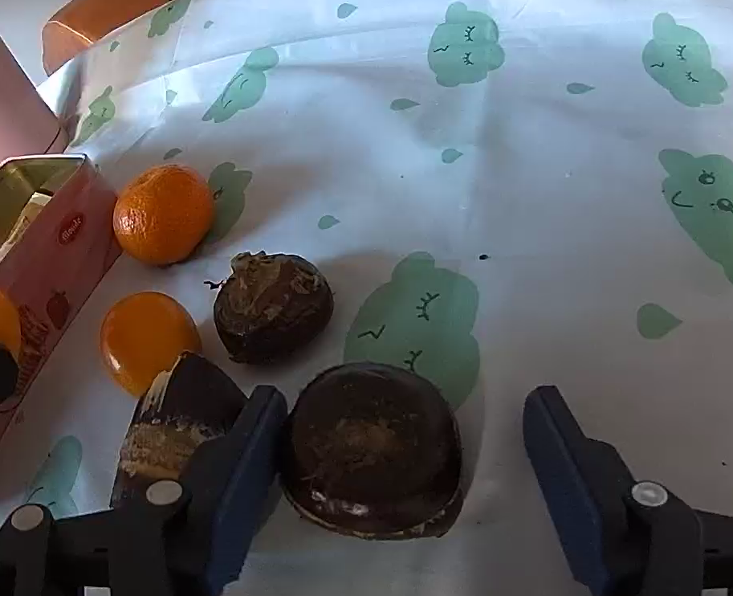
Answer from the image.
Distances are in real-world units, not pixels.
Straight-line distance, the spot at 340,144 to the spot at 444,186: 6 cm.
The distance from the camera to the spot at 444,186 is 18 cm.
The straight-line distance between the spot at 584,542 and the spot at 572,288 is 9 cm.
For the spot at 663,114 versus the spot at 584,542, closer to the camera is the spot at 584,542.
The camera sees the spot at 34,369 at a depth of 19 cm.
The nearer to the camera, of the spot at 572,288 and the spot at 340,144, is the spot at 572,288.
